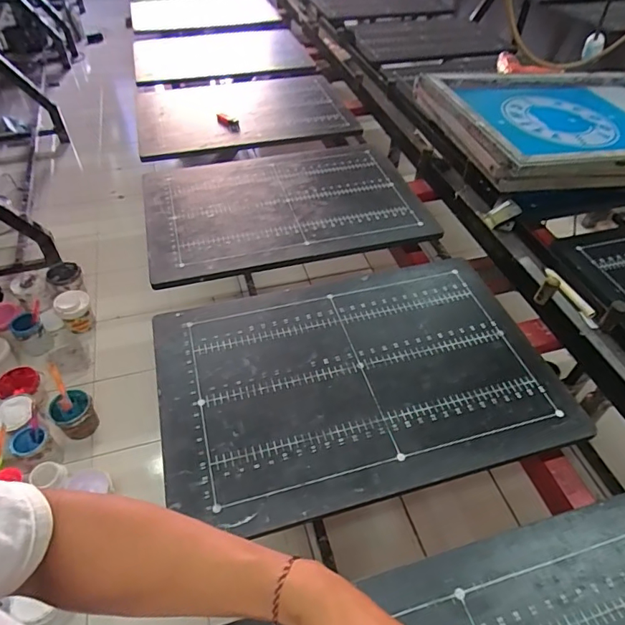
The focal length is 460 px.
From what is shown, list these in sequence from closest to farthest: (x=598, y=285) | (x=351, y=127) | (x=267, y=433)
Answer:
(x=267, y=433)
(x=598, y=285)
(x=351, y=127)

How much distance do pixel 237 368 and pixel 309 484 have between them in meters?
0.216

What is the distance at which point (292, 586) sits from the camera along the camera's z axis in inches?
13.05

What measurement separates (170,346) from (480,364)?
0.494 meters

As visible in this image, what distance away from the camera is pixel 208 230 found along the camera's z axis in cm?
96.1

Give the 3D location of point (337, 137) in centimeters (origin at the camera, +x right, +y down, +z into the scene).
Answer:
(6.4, -44.1, 117.2)

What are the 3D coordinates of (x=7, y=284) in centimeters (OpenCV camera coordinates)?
(-125.2, -11.3, 190.2)

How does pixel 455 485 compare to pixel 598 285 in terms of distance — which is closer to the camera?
pixel 598 285

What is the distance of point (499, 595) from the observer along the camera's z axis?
0.518 meters

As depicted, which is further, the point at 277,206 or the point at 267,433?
the point at 277,206

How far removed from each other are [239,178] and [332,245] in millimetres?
314

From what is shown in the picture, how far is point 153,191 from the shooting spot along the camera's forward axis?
1.075 meters

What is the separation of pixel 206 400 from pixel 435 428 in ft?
1.103

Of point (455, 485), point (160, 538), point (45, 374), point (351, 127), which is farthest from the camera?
point (45, 374)

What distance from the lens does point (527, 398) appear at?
685mm

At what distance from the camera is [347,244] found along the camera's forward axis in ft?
3.007

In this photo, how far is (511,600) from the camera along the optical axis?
51.4 cm

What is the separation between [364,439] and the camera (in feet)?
2.119

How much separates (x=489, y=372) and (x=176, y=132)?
3.379 feet

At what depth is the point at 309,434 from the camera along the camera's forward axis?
2.121 ft

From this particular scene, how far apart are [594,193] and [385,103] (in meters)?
0.581

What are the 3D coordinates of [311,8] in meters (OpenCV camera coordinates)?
(-0.004, -1.048, 1.600)

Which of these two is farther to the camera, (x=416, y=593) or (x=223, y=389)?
(x=223, y=389)
